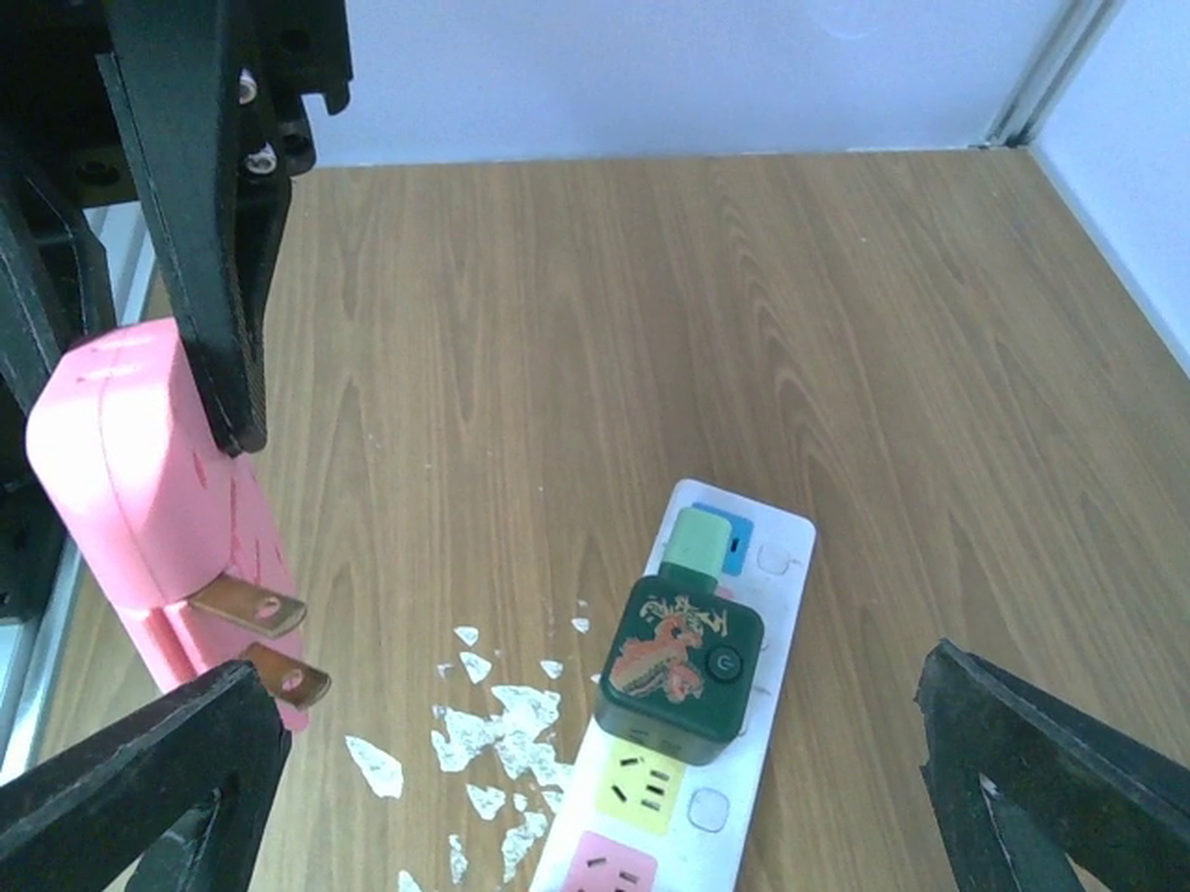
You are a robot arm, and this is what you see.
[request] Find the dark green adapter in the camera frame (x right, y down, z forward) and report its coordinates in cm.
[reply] (3.0, 9.0, 27.9)
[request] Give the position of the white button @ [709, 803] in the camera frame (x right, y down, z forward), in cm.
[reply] (4.8, 15.2, 31.0)
